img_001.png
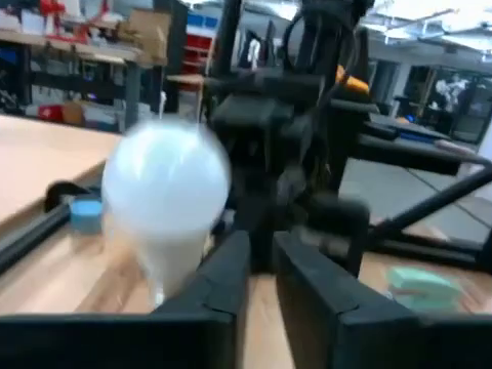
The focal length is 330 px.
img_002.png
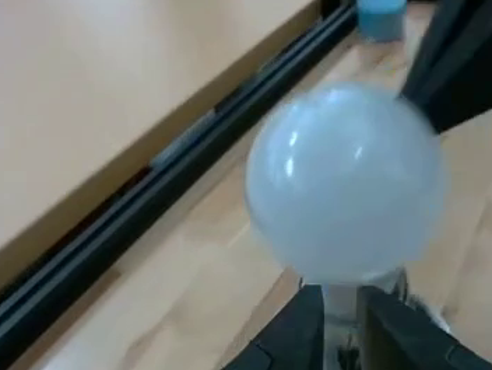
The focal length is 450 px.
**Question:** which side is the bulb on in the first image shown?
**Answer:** left

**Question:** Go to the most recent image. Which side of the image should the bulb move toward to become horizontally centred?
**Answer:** left

